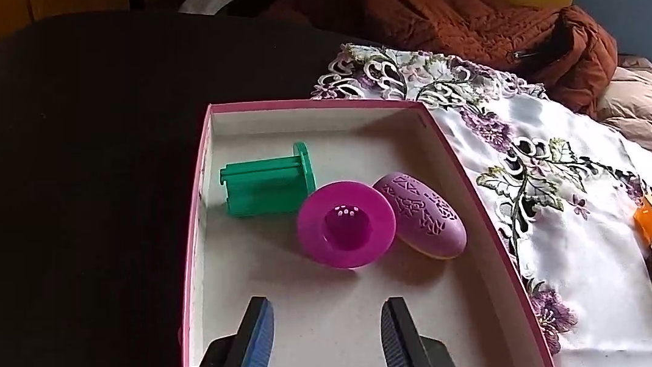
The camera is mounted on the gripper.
The picture puts the purple oval soap at a depth of 231 millimeters.
In this image, the depth of the green plastic block is roughly 236 millimeters.
The width across the purple oval soap works out to 39 millimeters.
